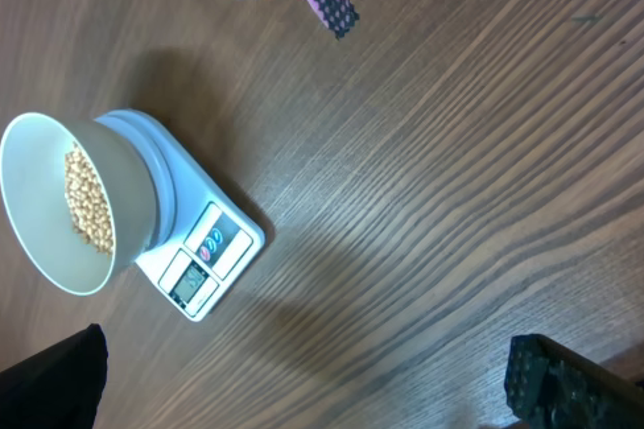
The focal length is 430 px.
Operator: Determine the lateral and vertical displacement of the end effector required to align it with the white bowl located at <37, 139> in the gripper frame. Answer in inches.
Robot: left: 10.3 in; down: 1.8 in
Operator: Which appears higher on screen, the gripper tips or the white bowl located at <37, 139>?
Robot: the white bowl located at <37, 139>
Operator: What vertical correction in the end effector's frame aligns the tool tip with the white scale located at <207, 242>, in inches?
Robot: down: 5.5 in
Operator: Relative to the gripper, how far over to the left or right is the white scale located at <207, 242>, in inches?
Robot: left: 4.1 in
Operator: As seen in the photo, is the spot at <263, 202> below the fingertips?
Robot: no
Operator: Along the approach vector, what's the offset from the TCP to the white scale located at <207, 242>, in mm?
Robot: ~282 mm
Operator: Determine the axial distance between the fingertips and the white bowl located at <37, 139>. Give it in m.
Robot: ~0.312 m
